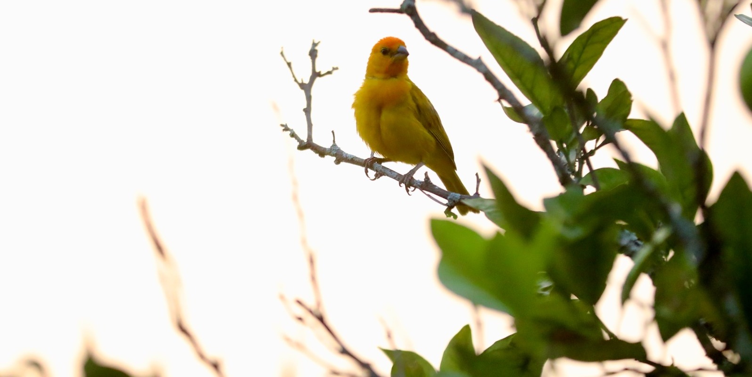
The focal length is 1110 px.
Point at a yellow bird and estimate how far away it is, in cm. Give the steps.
Position in the image: (402, 118)
Endpoints: (371, 50), (459, 213)
Apparent size = sqrt((459 - 371)**2 + (213 - 50)**2) = 185 px
Physical size ~ 12.8 cm
Distance from the camera = focal length * physical size / apparent size = 1110 * 12.8 / 185 = 76.8 cm
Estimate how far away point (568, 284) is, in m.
0.352
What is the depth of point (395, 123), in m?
0.748
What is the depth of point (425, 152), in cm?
76.1
